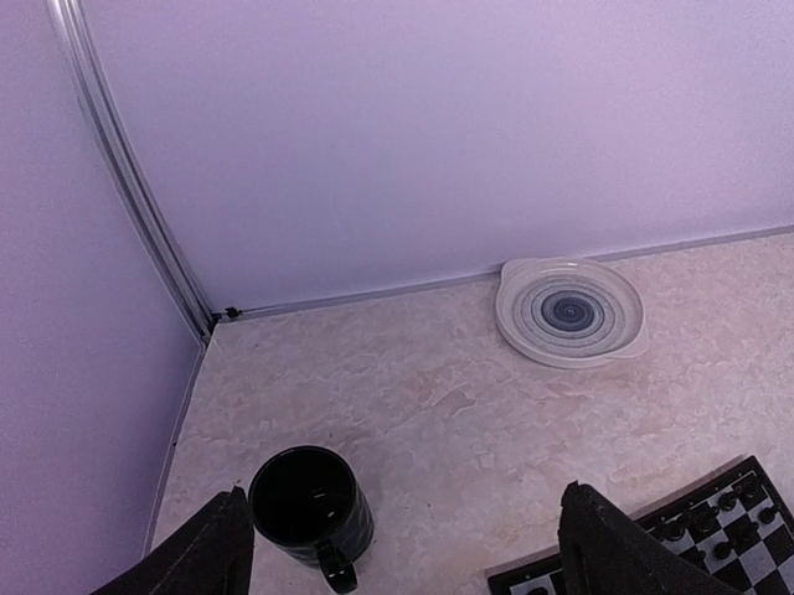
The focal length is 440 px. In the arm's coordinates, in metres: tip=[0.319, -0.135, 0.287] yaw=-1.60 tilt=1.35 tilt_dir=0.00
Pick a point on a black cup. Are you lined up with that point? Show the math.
Black cup: pixel (307, 502)
Going straight down, the gripper lands: below the picture
Offset right in the picture ≈ -0.123 m
Offset up in the picture ≈ 0.129 m
Picture right, in the arm's axes = (cos(yaw), sin(yaw)) = (cos(-1.60), sin(-1.60)) = (-0.029, -1.000)
Picture up, in the arm's axes = (-sin(yaw), cos(yaw)) = (1.000, -0.029)
Move = offset right × picture right + offset up × picture up = -0.123 × (-0.029, -1.000) + 0.129 × (1.000, -0.029) = (0.133, 0.119) m
Target = tip + move = (0.319, -0.135) + (0.133, 0.119) = (0.452, -0.016) m
Distance to move = √(0.133² + 0.119²) = 0.178 m
Lined up (within 0.02 m)? 0.178 ≥ 0.02, so no
